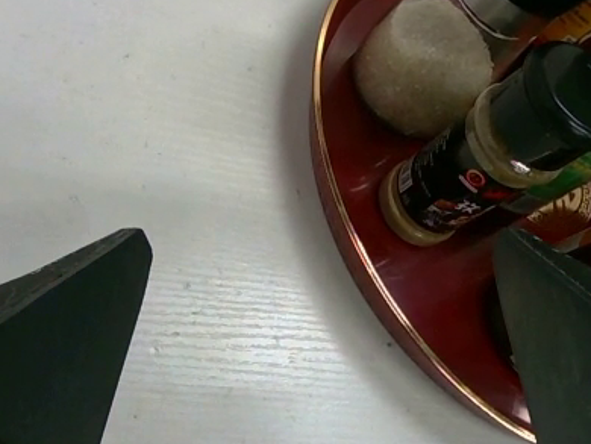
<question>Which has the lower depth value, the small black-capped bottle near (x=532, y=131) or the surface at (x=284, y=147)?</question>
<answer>small black-capped bottle near (x=532, y=131)</answer>
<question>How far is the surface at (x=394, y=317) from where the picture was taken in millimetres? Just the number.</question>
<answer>224</answer>
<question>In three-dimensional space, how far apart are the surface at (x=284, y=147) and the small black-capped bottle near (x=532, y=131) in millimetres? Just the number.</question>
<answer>112</answer>
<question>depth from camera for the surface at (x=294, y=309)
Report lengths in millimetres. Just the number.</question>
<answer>236</answer>
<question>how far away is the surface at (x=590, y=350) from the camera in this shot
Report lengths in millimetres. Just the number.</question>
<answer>91</answer>
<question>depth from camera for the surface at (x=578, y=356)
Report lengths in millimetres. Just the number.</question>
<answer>96</answer>
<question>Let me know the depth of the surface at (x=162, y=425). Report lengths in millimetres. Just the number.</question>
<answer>203</answer>
